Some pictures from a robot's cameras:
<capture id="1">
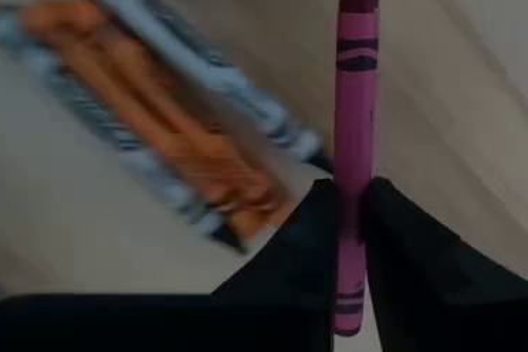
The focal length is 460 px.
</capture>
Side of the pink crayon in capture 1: right.
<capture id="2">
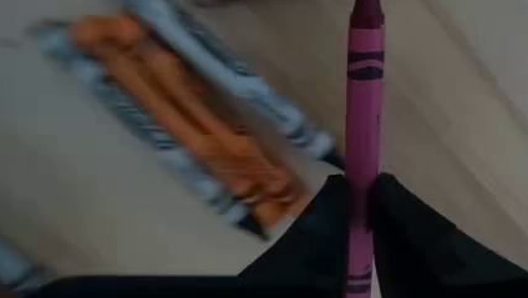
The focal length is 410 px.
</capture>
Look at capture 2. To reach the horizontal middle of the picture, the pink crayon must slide left.
